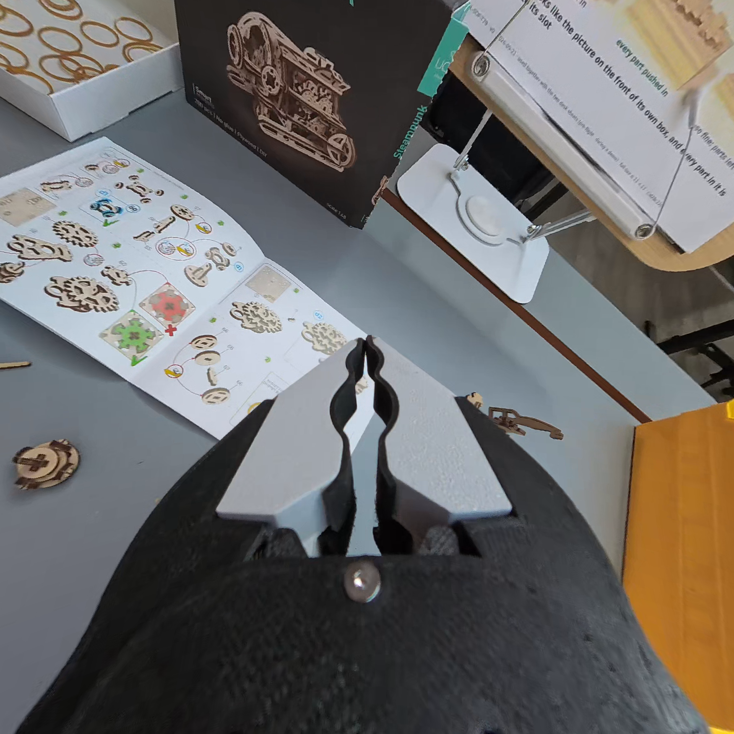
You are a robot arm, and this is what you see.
**depth of the printed sheet at (619, 79) relative to the round wooden gear assembly at (46, 463), how much more
Use inches. No need to be exact.**
3 inches

**How far back from the lens is the thin wooden stick at (13, 364) in inches? No need to be exact.**
7 inches

**Looking at this photo, is the orange bin at (683, 536) farther from the camera than the white document stand at (476, 230)?**
No

**Nearer to camera: pixel (61, 253), or pixel (480, 80)?**
Pixel (61, 253)

**Hey, which is nearer the camera, pixel (671, 51) or pixel (450, 248)?**
Pixel (671, 51)

